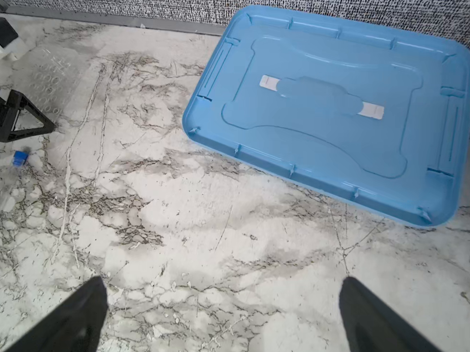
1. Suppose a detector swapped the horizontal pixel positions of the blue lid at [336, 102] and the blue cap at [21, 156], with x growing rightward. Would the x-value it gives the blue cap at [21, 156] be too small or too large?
too large
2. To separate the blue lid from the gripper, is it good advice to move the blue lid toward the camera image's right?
yes
